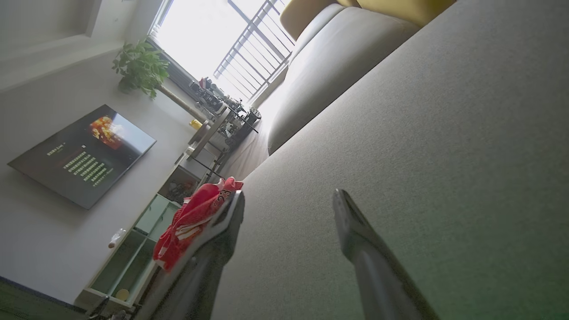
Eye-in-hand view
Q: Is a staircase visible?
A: no
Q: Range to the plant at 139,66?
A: 3.00 metres
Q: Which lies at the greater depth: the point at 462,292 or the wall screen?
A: the wall screen
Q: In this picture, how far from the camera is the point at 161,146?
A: 2.88 metres
